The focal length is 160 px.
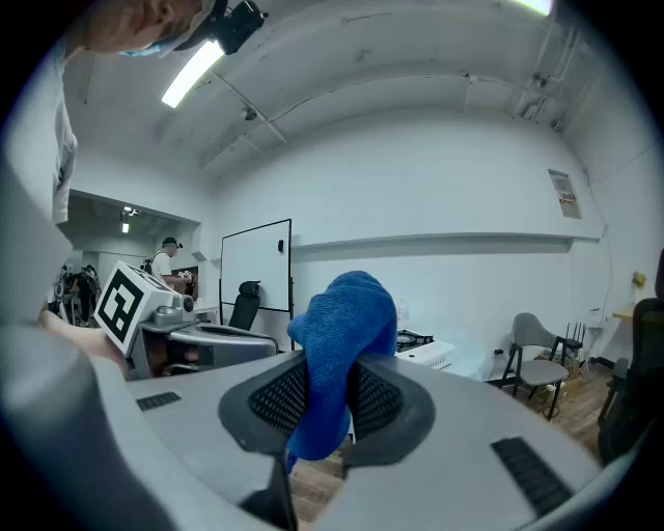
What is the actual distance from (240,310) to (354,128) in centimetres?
240.8

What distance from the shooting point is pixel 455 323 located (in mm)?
1138

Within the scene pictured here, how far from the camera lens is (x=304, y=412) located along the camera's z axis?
0.262 feet

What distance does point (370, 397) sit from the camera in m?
0.07

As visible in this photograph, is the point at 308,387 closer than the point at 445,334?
Yes

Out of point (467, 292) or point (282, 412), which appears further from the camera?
point (467, 292)

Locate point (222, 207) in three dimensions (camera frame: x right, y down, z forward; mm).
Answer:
(-1862, -1053, 2224)

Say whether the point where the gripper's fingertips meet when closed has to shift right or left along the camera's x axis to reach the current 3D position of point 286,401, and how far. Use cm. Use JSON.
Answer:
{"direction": "left", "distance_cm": 1.7}

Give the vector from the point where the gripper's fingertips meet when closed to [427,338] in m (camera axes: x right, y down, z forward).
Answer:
(0.428, 0.251, 0.493)

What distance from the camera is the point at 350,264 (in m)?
1.53

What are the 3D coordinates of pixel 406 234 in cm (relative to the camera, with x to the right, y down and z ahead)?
(61.6, -29.6, 122.7)

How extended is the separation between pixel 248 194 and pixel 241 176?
0.52 metres

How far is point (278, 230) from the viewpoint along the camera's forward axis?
149.5cm

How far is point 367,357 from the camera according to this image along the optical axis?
88 millimetres

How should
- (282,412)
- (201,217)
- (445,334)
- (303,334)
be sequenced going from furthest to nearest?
(201,217)
(445,334)
(303,334)
(282,412)

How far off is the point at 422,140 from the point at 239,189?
2563 mm

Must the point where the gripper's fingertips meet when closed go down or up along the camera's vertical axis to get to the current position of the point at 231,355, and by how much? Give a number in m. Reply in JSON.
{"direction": "down", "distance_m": 0.025}

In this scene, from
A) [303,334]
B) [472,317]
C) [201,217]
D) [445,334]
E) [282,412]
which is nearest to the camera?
[282,412]

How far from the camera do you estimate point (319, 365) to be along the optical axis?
0.257 feet

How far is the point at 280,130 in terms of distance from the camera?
1684 millimetres

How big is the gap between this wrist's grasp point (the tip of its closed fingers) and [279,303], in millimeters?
1435

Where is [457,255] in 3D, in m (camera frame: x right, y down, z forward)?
(1.110, -0.130, 1.183)

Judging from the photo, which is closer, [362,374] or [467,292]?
[362,374]

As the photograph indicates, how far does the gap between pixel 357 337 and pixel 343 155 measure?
193.0 cm

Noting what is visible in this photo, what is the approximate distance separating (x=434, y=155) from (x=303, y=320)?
1859mm

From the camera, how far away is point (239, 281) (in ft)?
5.46

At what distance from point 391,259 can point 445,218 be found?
1.956 ft
